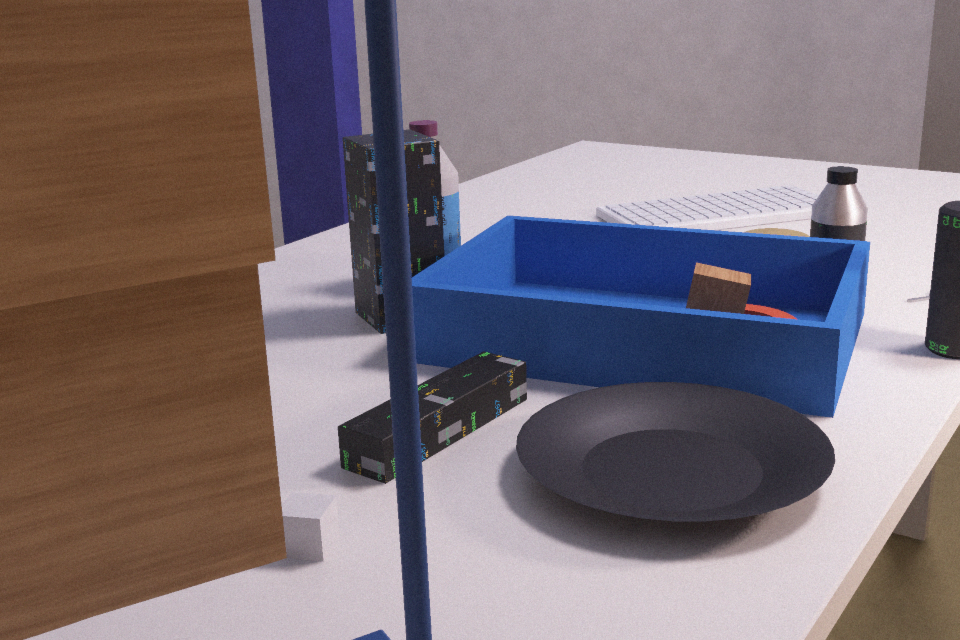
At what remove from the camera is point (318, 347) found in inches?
42.48

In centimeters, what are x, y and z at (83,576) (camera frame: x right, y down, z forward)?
(-16.2, 10.5, 45.9)

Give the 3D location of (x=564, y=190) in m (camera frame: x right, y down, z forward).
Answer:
(0.125, -0.192, 1.664)

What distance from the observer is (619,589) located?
2.214 feet

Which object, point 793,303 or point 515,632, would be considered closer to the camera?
point 515,632

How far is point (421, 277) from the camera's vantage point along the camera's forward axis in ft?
3.376

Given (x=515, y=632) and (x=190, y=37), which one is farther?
(x=515, y=632)

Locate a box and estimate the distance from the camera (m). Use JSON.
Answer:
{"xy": [440, 413], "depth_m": 0.849}

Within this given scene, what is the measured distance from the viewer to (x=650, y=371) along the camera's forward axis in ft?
3.088

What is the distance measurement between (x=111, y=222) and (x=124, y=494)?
0.121 m

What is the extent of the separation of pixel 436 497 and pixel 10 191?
461 millimetres

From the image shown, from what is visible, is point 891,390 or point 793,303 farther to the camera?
point 793,303

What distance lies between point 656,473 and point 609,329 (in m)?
0.173

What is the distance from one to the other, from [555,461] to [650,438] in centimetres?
9.0

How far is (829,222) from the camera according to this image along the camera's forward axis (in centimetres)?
114.5

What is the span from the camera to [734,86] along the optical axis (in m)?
3.678

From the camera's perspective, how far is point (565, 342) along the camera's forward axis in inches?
37.94

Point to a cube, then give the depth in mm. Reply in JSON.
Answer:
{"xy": [718, 289], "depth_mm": 980}

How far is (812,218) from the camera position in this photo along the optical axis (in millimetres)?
1165
